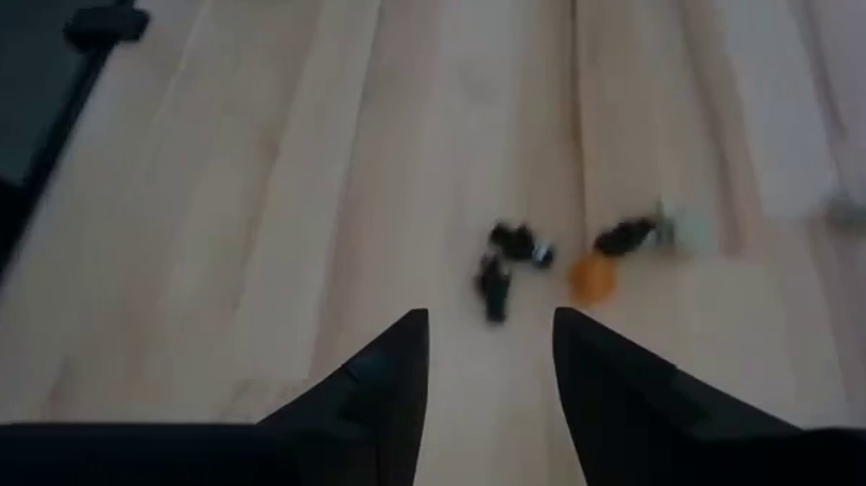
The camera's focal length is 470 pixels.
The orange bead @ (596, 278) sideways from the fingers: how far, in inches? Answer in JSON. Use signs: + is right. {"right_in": 2.6}
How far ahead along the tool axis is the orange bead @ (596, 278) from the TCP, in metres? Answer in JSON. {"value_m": 0.115}
